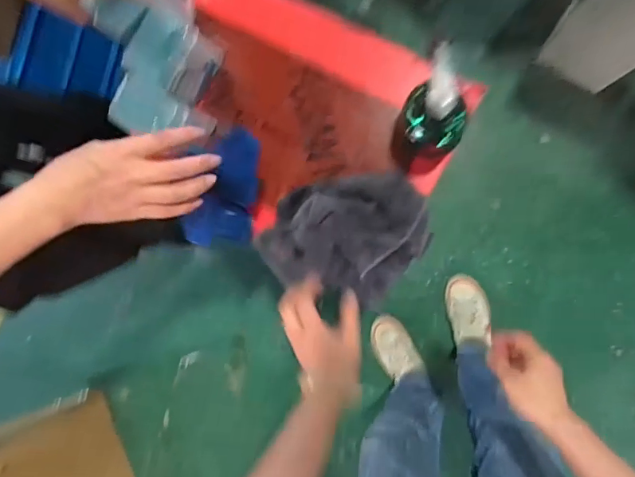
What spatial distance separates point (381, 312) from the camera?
1117 millimetres

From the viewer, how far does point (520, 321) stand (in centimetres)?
106.9

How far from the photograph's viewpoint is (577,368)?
1.05m

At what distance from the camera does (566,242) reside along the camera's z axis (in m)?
1.04

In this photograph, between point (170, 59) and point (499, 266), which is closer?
point (170, 59)

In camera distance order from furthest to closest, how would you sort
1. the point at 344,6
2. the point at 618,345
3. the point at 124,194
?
the point at 344,6 > the point at 618,345 > the point at 124,194

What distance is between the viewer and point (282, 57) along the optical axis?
582 mm

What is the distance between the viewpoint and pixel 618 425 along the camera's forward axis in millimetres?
1026

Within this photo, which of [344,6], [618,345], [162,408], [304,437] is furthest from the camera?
[162,408]

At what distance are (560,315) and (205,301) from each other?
90.8cm

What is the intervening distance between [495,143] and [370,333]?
1.799ft

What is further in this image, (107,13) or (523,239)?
(523,239)

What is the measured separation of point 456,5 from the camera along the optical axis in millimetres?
1083

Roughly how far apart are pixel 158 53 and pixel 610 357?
3.677 feet

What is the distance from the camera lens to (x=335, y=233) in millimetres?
576

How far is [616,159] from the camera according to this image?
1.00 m

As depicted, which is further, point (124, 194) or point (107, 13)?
point (107, 13)

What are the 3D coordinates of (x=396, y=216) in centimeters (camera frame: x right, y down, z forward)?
(9.8, -2.7, 54.7)

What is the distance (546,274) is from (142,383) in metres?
1.11

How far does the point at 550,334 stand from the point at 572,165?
410 millimetres

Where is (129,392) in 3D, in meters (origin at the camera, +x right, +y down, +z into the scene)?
(-0.522, 0.428, 1.283)

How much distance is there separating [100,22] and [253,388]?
0.96m

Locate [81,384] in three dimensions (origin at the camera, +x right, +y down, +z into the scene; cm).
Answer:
(-66.7, 41.6, 131.4)
